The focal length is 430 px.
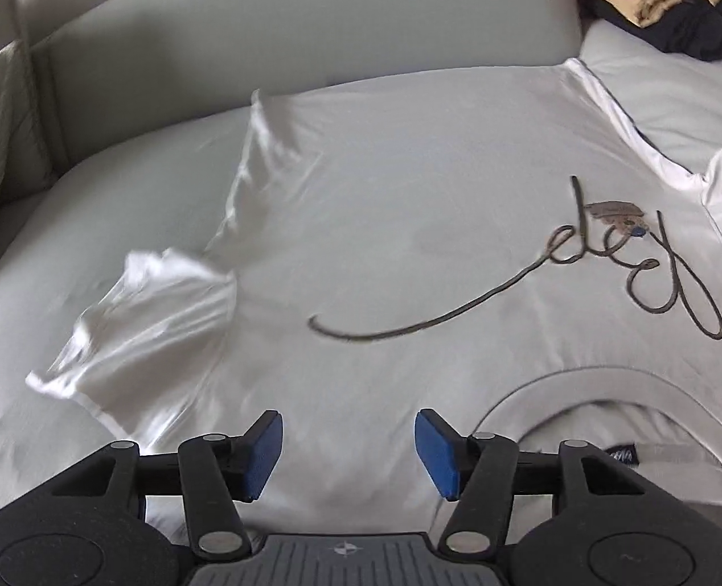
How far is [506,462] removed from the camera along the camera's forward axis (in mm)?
86

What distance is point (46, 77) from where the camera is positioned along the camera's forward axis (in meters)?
0.543

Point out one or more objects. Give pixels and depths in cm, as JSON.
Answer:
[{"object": "white T-shirt", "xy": [401, 236], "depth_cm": 29.2}, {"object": "sofa backrest", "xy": [287, 20], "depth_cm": 50.3}]

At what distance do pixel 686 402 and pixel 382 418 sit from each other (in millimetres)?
157

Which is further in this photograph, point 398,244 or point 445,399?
point 398,244

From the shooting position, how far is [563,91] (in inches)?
16.86

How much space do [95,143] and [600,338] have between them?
2.492ft

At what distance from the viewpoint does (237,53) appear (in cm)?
52.7

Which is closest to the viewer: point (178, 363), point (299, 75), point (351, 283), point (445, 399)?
point (445, 399)

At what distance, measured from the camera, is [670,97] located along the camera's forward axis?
33.9 centimetres

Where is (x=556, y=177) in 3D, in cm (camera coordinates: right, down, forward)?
(16.4, -9.9, 32.0)

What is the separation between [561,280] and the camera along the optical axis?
236mm

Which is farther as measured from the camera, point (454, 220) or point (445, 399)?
point (454, 220)

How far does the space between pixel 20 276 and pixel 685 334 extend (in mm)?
607

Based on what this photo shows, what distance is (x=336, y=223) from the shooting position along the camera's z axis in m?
0.315

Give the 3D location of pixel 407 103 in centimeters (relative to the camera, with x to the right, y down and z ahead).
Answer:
(5.3, -21.3, 44.1)

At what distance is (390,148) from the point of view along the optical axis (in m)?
0.386

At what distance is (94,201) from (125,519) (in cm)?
50.9
